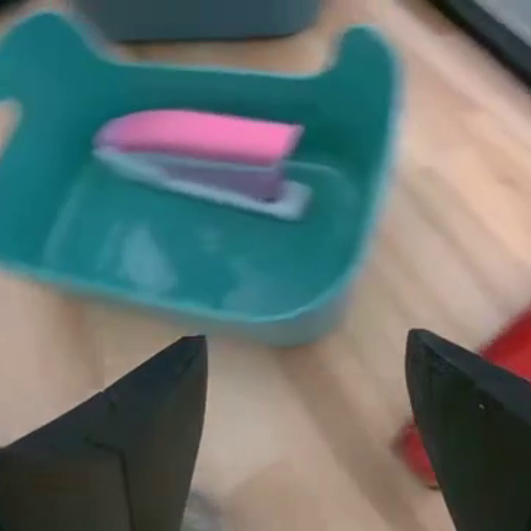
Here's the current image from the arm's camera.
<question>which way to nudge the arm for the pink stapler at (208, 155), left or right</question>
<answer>Confirmed: left.</answer>
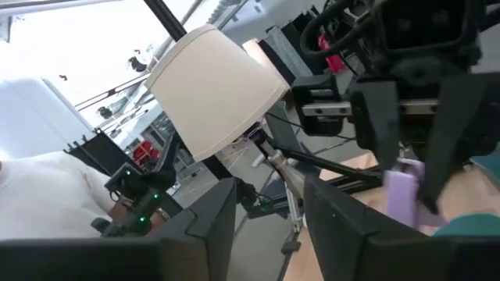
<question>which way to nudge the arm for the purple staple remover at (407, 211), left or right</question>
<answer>Confirmed: right.</answer>
